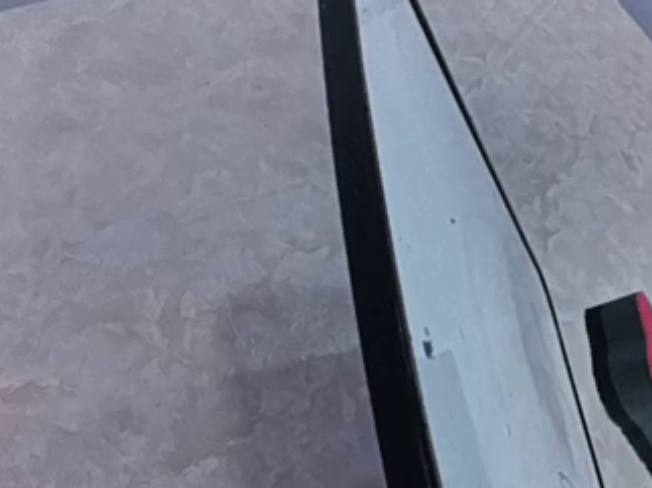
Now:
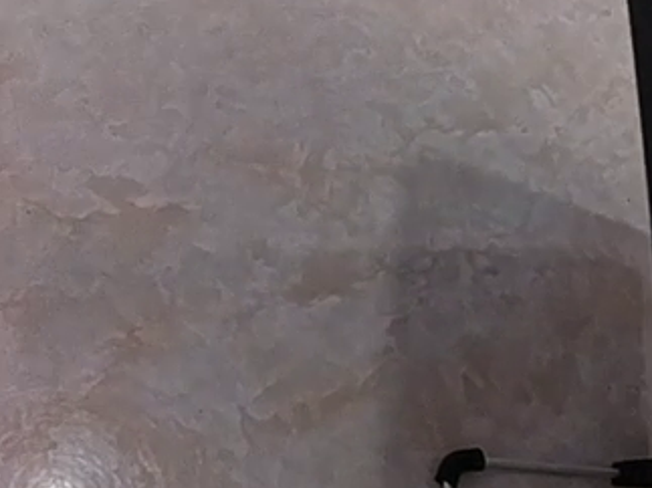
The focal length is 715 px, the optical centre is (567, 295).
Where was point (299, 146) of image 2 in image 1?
[154, 294]
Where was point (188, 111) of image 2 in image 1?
[33, 272]
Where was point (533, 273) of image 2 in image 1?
hidden
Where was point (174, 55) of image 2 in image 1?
[13, 208]
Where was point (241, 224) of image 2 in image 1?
[102, 394]
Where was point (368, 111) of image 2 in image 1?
[224, 242]
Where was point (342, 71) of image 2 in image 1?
[192, 200]
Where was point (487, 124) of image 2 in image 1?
hidden
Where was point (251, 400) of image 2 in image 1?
out of view
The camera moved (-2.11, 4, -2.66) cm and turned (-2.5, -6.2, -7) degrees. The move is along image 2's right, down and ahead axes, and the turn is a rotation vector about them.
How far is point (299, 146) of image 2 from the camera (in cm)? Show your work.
In image 1: (154, 294)
Lens distortion: too large to triangulate
Estimated depth ≈ 33.4 cm
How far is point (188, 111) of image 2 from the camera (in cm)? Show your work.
In image 1: (33, 272)
Lens distortion: too large to triangulate
Estimated depth ≈ 30.4 cm
